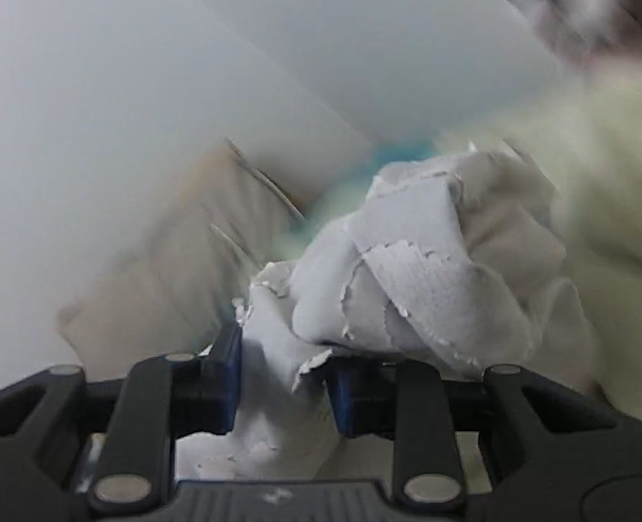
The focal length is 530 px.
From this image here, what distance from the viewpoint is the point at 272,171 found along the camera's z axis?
1371 millimetres

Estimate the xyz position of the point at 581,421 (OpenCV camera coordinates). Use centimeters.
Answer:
(4.3, 2.7, 7.7)

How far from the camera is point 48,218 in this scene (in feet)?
4.16

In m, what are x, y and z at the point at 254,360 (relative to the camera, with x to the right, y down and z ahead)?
(-0.016, 0.024, 0.124)

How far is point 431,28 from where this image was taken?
696mm

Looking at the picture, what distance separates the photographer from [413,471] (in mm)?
64

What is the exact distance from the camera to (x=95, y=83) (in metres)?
1.21

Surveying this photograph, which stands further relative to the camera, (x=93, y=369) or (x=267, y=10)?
(x=93, y=369)

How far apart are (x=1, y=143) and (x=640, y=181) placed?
1.41 metres

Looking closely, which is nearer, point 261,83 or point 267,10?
point 267,10

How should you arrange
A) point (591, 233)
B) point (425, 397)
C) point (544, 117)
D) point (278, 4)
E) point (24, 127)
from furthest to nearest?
point (24, 127), point (278, 4), point (544, 117), point (591, 233), point (425, 397)

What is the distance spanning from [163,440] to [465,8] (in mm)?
655

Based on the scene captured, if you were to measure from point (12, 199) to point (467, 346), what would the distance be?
142.4cm

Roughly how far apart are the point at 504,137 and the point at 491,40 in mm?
300

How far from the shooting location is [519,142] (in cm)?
37.4

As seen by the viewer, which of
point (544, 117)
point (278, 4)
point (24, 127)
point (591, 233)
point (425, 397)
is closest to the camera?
point (425, 397)

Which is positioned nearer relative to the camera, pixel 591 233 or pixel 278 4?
pixel 591 233

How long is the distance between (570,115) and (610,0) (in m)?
0.12

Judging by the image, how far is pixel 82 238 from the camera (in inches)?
51.40

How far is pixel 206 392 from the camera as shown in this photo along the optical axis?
0.10 m

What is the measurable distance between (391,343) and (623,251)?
0.638 ft

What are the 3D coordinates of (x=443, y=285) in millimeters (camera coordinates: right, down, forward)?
(23, 5, 99)

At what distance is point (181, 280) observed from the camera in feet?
3.89
